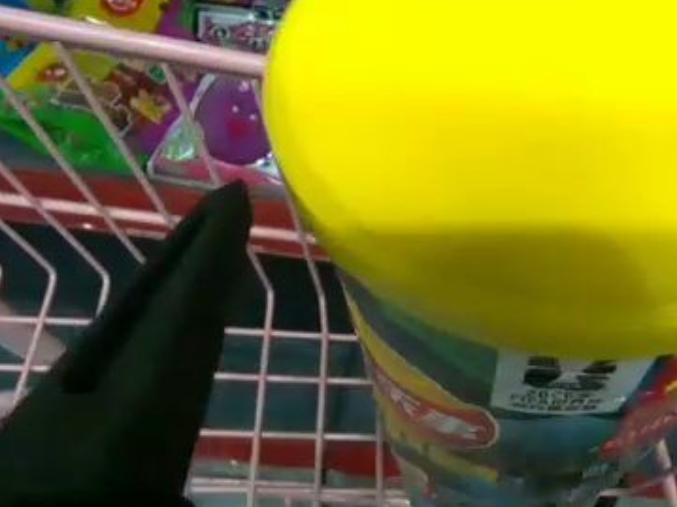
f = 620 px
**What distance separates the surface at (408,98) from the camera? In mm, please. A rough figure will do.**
Around 62 millimetres.

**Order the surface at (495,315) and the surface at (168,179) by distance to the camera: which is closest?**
The surface at (495,315).

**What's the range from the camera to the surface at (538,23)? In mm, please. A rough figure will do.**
Depth: 64 millimetres.

